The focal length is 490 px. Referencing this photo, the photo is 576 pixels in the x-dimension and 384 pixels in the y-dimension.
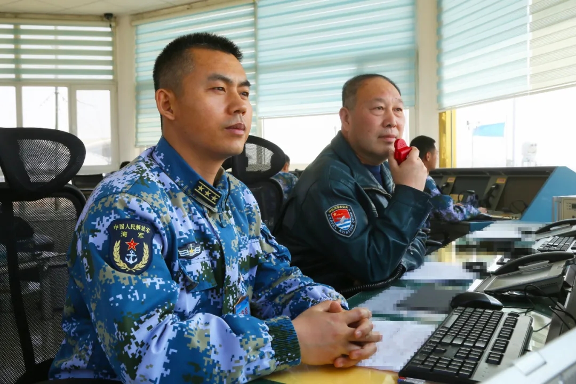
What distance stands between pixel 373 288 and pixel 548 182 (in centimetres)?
203

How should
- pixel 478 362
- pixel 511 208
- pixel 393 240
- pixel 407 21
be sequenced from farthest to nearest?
pixel 407 21 → pixel 511 208 → pixel 393 240 → pixel 478 362

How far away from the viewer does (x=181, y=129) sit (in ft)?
3.39

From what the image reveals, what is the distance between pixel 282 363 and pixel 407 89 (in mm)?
4166

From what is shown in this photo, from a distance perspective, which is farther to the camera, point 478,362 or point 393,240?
point 393,240

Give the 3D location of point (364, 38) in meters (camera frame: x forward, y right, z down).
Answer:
(4.80, 0.75, -1.50)

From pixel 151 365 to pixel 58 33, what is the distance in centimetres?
636

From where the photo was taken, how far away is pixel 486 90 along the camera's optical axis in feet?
12.9

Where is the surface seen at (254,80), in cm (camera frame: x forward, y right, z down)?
(552, -38, -126)

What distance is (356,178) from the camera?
166 centimetres

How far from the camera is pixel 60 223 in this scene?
1.29m

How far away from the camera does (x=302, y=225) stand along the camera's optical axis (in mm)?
1644

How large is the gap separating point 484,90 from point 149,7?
4.00 m

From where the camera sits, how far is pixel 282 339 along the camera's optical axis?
80 centimetres

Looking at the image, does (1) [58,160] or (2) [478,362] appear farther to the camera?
(1) [58,160]

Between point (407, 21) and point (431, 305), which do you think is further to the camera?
point (407, 21)

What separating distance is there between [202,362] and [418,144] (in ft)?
11.2

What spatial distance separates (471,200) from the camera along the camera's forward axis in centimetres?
362

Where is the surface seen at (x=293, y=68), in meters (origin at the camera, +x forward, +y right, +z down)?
(5.26, 0.05, -1.32)

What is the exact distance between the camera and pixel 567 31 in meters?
3.29

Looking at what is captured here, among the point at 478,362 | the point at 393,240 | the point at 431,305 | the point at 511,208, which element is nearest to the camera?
the point at 478,362

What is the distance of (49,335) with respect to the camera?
123 centimetres

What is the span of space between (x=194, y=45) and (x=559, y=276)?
3.27 ft
